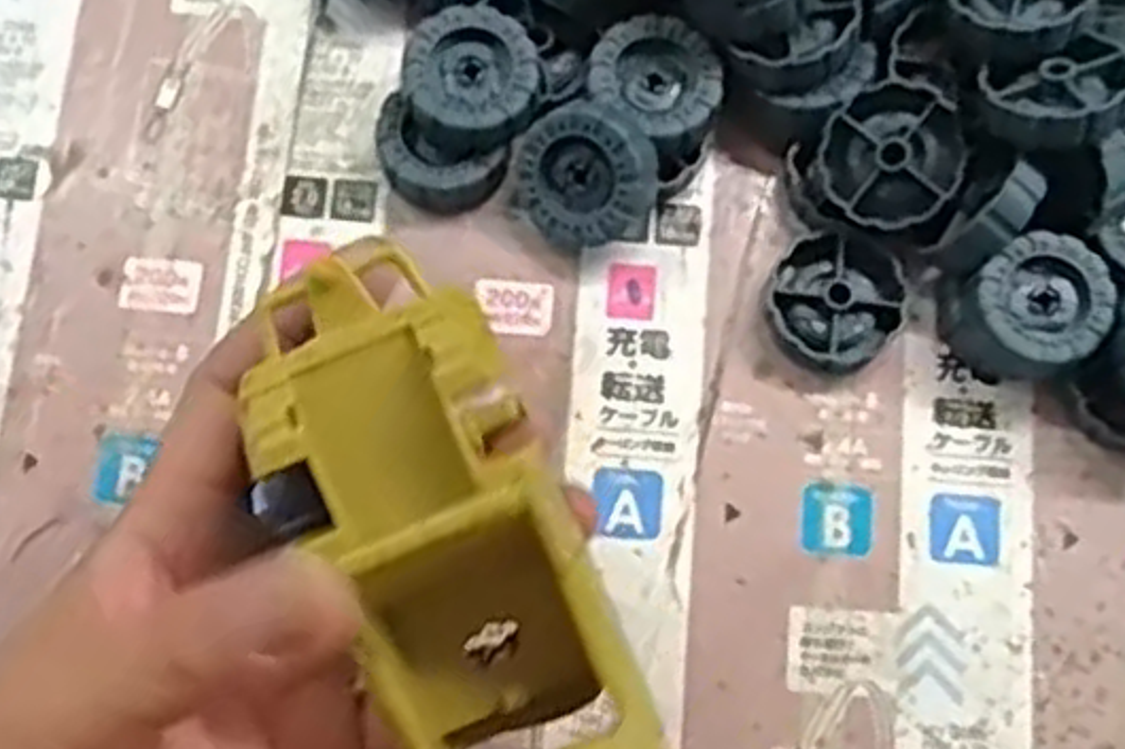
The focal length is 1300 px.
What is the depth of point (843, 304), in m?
0.367
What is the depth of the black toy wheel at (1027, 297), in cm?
36.6
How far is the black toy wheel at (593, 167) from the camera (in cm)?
36.7
